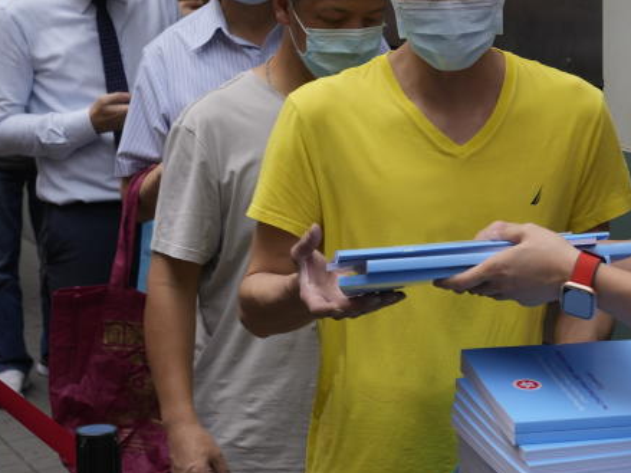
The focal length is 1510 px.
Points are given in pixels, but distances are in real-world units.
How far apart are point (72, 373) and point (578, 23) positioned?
1951 millimetres

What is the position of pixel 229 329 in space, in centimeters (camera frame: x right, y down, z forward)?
(-19, 21, 337)

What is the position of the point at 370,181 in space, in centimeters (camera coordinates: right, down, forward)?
(9, -9, 259)

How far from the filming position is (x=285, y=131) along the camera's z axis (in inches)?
105

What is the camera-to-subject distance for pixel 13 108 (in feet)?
17.8

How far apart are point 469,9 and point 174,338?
3.62 feet

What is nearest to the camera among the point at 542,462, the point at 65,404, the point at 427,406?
the point at 542,462

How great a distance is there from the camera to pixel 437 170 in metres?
2.60

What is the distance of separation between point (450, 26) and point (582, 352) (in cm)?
61

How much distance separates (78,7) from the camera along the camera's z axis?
543cm

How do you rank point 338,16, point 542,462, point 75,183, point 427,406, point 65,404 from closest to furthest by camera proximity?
1. point 542,462
2. point 427,406
3. point 338,16
4. point 65,404
5. point 75,183

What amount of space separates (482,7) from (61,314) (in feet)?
5.77

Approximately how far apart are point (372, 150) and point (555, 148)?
1.11ft

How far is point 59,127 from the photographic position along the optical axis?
5277mm

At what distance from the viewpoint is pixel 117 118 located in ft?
16.7

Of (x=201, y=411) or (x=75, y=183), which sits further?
(x=75, y=183)

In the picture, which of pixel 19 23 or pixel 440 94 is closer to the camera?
pixel 440 94

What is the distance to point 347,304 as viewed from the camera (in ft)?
7.59

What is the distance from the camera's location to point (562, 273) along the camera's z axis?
6.98 feet

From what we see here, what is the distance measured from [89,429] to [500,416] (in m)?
0.85

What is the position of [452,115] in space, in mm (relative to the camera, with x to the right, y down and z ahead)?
(241, -214, 2665)

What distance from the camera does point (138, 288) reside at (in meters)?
4.09
